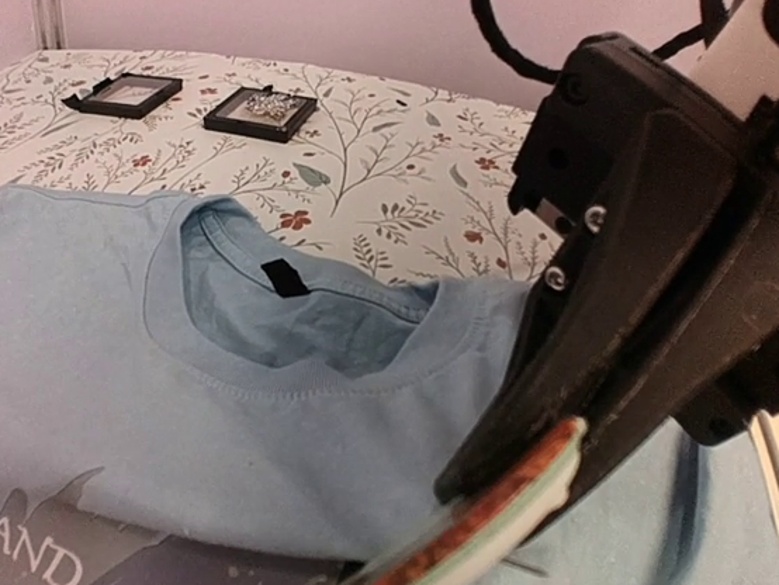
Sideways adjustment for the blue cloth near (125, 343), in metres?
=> 0.113 metres left.
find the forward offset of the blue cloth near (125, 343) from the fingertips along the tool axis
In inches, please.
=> 3.7 inches.
